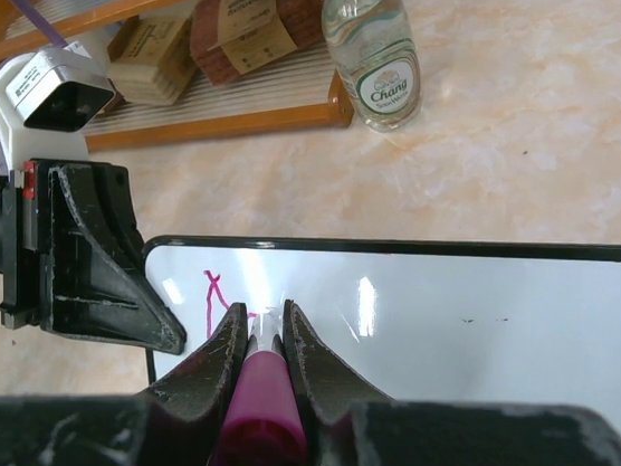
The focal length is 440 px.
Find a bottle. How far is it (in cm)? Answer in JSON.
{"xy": [365, 25], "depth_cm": 32.7}
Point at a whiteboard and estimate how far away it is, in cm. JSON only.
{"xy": [440, 327], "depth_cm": 18.8}
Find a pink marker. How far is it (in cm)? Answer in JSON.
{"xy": [259, 456], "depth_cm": 7.4}
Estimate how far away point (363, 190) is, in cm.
39.8
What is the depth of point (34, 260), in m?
0.250
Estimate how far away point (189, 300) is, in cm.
24.7
